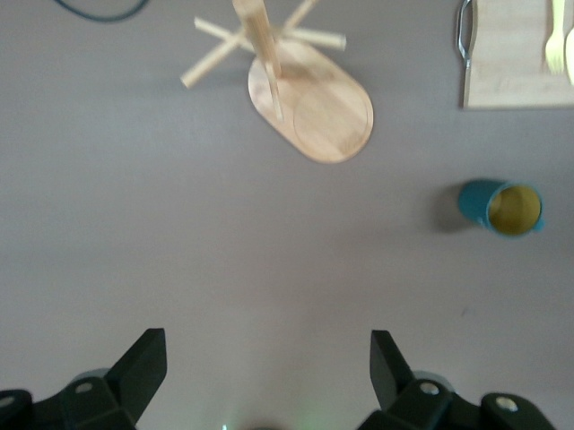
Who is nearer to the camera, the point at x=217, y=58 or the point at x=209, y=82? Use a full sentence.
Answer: Of the point at x=217, y=58 and the point at x=209, y=82, the camera is closer to the point at x=217, y=58.
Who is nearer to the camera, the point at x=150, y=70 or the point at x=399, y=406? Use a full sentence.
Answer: Of the point at x=150, y=70 and the point at x=399, y=406, the camera is closer to the point at x=399, y=406.
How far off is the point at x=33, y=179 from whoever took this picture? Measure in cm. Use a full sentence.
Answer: As far as I can tell, the point at x=33, y=179 is 59.6 cm from the camera.
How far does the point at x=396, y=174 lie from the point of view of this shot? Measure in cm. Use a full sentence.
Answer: From where the picture was taken, the point at x=396, y=174 is about 58.5 cm away.
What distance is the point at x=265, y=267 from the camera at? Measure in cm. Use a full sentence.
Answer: The image puts the point at x=265, y=267 at a depth of 62.2 cm.
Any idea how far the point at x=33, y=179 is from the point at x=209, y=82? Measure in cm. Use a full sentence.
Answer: The straight-line distance between the point at x=33, y=179 and the point at x=209, y=82 is 35.0 cm.
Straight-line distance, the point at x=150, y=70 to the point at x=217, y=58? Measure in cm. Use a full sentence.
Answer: Measured point to point, the point at x=150, y=70 and the point at x=217, y=58 are 30.4 cm apart.
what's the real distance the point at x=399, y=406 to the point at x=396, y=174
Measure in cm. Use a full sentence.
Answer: Between the point at x=399, y=406 and the point at x=396, y=174, the distance is 52.8 cm.
